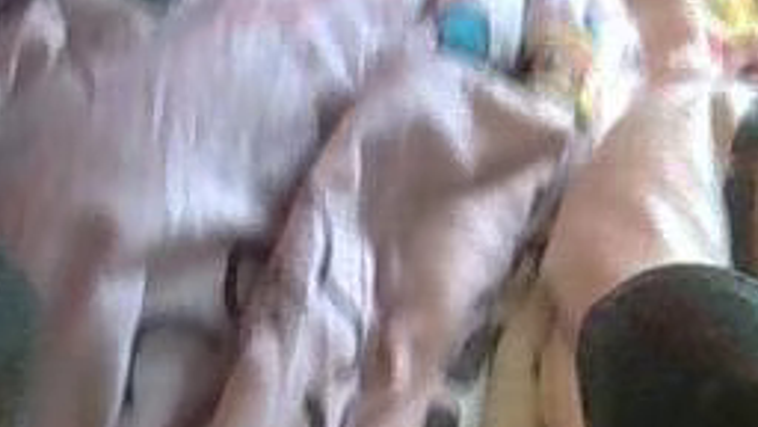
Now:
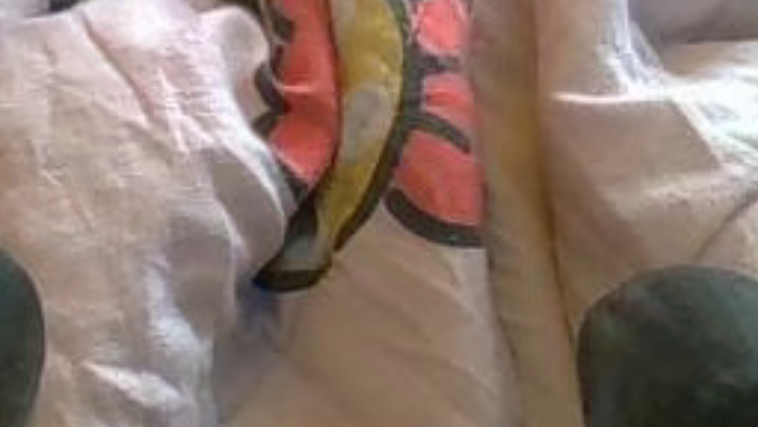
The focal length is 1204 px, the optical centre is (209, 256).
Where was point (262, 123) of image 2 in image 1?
out of view
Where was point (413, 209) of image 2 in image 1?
out of view
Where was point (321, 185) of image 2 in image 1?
out of view
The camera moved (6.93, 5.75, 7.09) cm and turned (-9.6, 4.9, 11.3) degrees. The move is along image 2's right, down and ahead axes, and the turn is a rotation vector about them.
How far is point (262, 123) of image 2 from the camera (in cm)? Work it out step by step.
Match in image 1: out of view, so can't triangulate
Estimated depth ≈ 23.5 cm
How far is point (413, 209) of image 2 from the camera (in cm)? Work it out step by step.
Match in image 1: out of view, so can't triangulate
Estimated depth ≈ 22.9 cm
